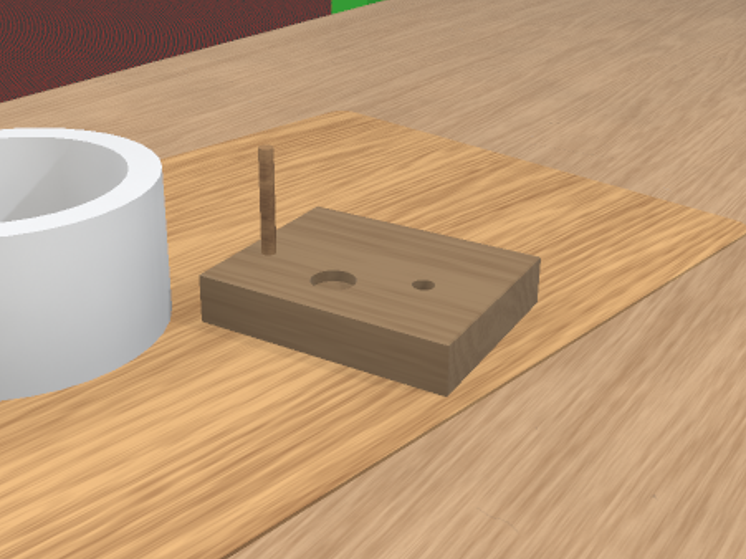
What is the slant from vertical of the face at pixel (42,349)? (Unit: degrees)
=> 0
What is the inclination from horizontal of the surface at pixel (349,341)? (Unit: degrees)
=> 90
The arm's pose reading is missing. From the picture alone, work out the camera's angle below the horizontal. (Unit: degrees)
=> 26
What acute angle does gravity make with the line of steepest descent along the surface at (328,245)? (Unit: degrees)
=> 90
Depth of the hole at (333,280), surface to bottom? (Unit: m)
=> 0.004
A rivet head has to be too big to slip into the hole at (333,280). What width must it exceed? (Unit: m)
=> 0.014
